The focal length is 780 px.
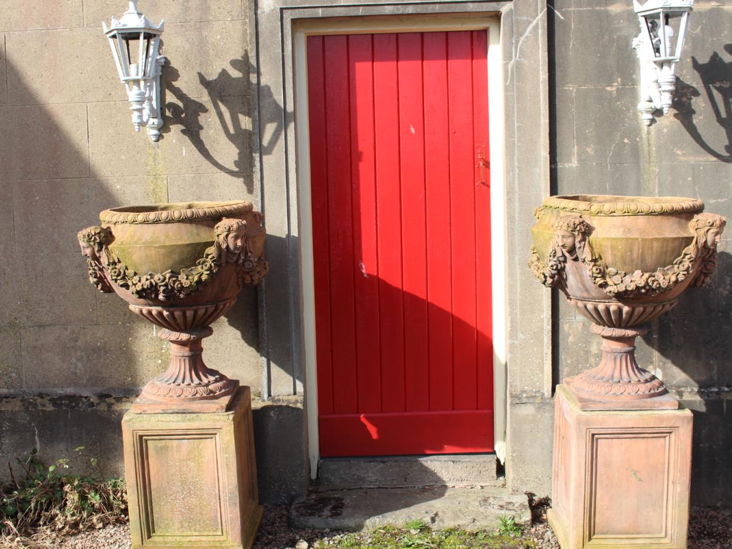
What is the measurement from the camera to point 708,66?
375 centimetres

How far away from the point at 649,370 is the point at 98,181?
291 centimetres

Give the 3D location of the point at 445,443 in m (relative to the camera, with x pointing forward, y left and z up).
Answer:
(4.21, -0.43, -0.92)

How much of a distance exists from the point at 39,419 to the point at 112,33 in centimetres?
197

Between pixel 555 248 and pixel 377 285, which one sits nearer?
pixel 555 248

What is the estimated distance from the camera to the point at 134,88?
3.49m

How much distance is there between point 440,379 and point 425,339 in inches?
9.6

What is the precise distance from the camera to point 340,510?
12.5ft

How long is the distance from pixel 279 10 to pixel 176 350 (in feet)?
5.46

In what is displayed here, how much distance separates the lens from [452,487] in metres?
4.09

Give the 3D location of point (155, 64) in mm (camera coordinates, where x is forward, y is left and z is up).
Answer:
(3586, 979, 978)

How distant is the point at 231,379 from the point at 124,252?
0.86 metres

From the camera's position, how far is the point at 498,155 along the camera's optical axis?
3.91m

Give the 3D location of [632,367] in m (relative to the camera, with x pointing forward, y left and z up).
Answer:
(3.42, -1.16, -0.40)

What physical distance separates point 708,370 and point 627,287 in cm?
117

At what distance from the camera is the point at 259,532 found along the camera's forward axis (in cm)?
367

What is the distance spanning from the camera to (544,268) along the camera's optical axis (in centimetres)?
325

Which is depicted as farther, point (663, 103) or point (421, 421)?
point (421, 421)

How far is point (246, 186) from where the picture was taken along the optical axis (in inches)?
151

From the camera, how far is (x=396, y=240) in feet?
13.2
